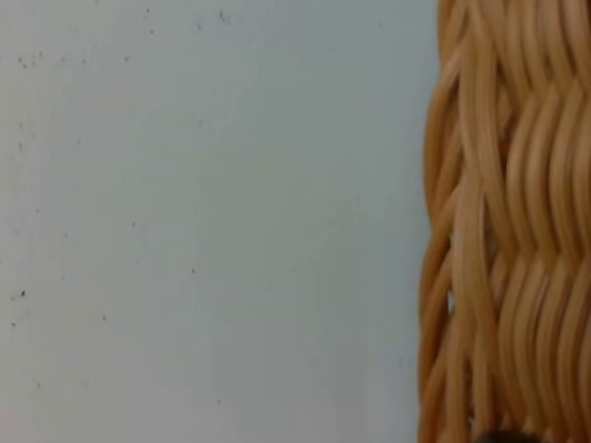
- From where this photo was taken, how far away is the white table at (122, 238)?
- The camera is 21.0 cm from the white table at (122, 238).
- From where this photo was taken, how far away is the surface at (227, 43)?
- The camera is 23.0 cm from the surface at (227, 43).
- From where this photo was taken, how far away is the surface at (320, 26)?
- The camera is 24.7 cm from the surface at (320, 26).
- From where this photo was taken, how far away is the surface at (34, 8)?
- The camera is 20.0 cm from the surface at (34, 8).
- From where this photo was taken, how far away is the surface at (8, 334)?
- The camera is 19.3 cm from the surface at (8, 334).
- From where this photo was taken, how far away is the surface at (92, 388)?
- The camera is 20.4 cm from the surface at (92, 388).
